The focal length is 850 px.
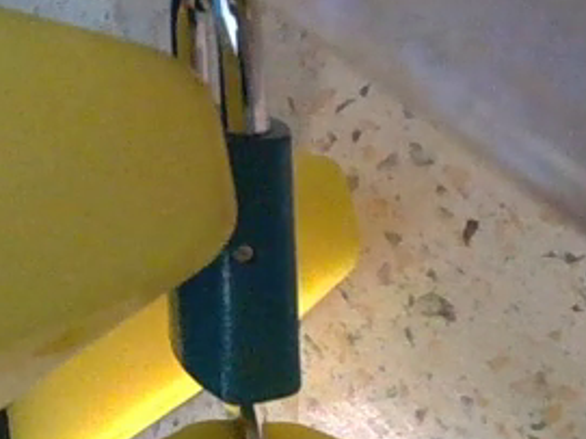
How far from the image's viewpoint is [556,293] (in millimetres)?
113

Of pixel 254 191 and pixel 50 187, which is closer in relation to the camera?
pixel 50 187

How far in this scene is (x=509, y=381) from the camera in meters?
0.12

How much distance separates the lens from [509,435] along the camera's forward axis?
0.384 feet

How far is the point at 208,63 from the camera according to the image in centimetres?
8.1

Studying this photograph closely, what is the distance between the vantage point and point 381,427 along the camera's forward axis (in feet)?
0.42

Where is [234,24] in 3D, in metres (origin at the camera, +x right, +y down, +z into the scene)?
(-0.006, -0.019, 0.081)

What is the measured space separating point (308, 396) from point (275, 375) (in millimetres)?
53

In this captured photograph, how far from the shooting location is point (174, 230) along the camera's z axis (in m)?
0.06

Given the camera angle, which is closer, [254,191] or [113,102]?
[113,102]

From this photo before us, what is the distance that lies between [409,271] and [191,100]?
69mm

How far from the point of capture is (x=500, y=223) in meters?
0.12

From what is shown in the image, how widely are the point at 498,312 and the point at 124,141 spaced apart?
0.242ft

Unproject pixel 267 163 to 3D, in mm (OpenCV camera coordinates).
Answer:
(-3, -6, 82)

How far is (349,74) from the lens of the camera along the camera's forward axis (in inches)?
5.09

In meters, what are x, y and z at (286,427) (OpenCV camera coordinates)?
(-0.001, 0.022, 0.092)

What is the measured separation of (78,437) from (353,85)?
0.07m

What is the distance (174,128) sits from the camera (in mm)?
61

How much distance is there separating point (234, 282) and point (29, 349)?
0.03 metres

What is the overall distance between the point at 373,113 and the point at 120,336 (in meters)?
0.05
